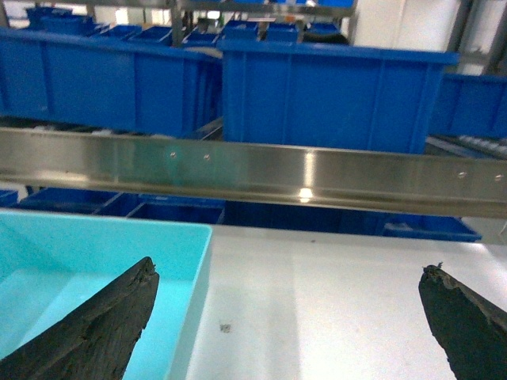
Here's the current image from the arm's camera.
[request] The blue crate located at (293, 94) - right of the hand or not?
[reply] Yes.
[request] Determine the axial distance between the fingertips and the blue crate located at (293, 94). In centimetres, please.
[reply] The blue crate located at (293, 94): 43 cm.
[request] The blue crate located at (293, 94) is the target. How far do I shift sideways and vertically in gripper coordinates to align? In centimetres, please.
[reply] The gripper should go 4 cm to the right and 4 cm down.
